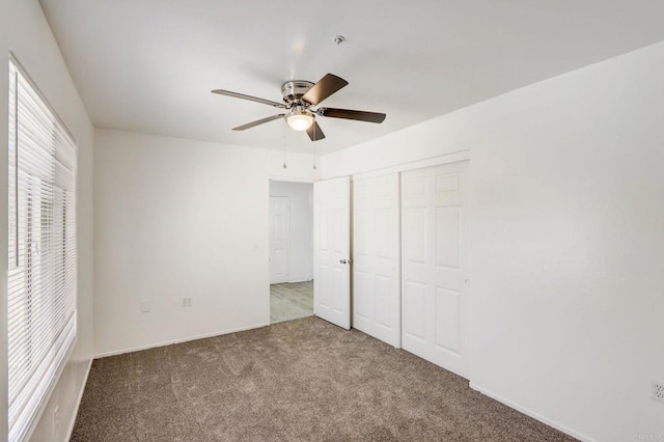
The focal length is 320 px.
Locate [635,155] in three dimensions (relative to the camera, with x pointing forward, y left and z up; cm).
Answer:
(195, -185, 40)

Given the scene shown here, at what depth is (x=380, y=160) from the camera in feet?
12.8

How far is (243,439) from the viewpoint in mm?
2152

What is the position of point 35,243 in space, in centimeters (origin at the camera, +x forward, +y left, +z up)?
(161, 149, -11)

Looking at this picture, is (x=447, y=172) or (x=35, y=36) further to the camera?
(x=447, y=172)

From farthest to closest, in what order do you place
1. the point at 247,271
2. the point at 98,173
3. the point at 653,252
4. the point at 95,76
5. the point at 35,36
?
the point at 247,271, the point at 98,173, the point at 95,76, the point at 653,252, the point at 35,36

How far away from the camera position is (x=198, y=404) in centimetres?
256

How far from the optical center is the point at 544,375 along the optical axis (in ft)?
7.68

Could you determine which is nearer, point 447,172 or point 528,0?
point 528,0

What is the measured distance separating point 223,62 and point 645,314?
9.91ft

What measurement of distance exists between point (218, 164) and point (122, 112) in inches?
50.3

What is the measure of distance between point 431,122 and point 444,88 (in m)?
0.75

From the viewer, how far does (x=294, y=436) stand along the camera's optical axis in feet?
7.14

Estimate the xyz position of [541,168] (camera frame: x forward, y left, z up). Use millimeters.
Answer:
(2387, -1561, 391)

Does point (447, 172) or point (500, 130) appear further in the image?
point (447, 172)

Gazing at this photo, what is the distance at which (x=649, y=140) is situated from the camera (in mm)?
1896

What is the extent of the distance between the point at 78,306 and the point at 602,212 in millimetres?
3869

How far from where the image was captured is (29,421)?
1333mm

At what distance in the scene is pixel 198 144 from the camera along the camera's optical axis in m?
4.01

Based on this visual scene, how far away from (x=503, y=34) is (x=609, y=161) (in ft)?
3.58

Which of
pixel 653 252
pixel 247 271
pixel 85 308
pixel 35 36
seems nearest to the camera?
pixel 35 36

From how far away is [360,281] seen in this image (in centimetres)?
427

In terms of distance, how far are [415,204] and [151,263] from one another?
310cm
